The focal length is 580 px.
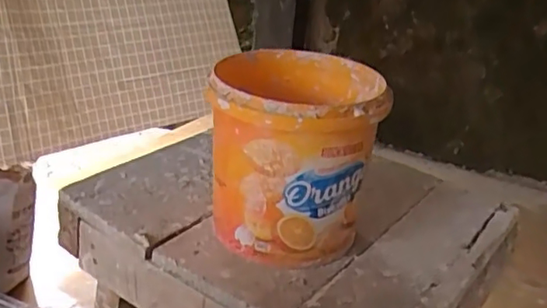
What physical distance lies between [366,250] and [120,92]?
1.744 m

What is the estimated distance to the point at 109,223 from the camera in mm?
568

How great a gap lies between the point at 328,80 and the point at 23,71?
146.7 centimetres

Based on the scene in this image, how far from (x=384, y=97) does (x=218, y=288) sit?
21.9cm

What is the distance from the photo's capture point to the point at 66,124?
1.989m

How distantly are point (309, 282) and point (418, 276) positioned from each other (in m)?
0.103

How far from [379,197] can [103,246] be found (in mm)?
299

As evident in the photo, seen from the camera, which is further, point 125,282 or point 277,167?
point 125,282

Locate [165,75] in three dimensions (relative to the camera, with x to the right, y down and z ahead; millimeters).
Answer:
(-415, -304, 2249)

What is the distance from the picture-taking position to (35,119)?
6.102ft

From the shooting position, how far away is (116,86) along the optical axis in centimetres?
213.1

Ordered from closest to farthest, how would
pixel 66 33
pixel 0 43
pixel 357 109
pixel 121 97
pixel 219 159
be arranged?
pixel 357 109
pixel 219 159
pixel 0 43
pixel 66 33
pixel 121 97

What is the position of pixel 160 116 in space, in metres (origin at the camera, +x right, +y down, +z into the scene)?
(-0.443, -0.148, 2.287)

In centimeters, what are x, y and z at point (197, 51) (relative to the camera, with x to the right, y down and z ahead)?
(-30.6, -41.2, 235.3)

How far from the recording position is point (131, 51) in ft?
6.985

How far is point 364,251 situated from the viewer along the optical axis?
56.8 centimetres

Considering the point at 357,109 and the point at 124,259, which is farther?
the point at 124,259

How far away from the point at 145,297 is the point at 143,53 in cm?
169.0

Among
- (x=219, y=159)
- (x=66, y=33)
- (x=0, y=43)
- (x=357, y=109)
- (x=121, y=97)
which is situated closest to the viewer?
(x=357, y=109)

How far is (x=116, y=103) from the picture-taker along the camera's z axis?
2146 millimetres

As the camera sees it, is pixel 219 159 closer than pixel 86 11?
Yes

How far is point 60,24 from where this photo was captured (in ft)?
6.208

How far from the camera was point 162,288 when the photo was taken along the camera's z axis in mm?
543
